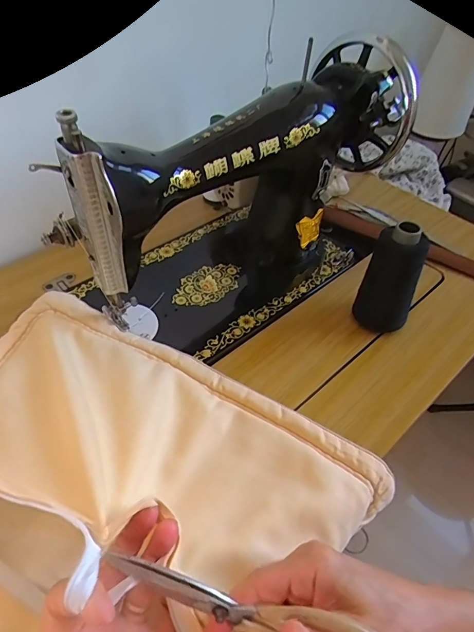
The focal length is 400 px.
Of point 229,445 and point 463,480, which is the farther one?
point 463,480

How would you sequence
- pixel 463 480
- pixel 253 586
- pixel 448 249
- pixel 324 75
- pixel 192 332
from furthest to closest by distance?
pixel 463 480, pixel 192 332, pixel 448 249, pixel 324 75, pixel 253 586

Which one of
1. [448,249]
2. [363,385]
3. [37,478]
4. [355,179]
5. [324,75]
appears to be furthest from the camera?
[355,179]

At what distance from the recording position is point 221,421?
339 millimetres

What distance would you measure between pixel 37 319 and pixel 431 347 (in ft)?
1.317

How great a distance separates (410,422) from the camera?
0.356 metres

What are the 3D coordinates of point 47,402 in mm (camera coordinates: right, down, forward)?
(-144, 66, 304)

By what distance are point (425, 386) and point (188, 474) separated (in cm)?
23.9

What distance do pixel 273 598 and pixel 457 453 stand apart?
1.254m

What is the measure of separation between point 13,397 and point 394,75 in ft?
1.480

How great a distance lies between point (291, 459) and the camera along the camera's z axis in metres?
0.321

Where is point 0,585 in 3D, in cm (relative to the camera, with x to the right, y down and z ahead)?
(-15.1, 17.3, 25.7)

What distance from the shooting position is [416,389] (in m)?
0.382

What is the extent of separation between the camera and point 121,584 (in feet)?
0.700

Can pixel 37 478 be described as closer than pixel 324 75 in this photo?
Yes

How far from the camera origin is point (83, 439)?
0.271m

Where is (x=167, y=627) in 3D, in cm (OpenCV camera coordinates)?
(-4.1, 18.3, 23.6)

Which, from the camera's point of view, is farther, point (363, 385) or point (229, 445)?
point (363, 385)

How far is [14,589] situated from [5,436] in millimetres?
97

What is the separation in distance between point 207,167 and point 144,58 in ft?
0.910

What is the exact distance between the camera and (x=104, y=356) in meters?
0.365

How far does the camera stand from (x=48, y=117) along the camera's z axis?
20.06 inches

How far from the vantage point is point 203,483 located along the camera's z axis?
0.301 meters
